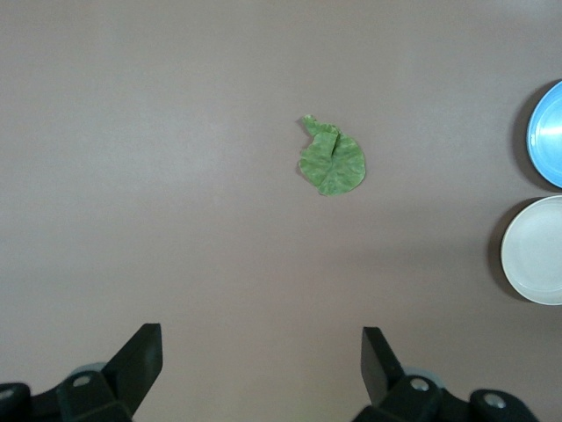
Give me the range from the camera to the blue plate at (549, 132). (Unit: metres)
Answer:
Around 0.591 metres.
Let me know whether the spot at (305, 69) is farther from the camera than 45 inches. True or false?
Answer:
False.
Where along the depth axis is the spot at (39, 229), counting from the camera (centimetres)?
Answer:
Around 63.5 centimetres.
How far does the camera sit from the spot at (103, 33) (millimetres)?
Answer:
Around 593 millimetres.
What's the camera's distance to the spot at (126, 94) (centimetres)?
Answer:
Around 60.4 centimetres.
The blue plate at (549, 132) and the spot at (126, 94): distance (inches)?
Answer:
Around 29.5 inches.
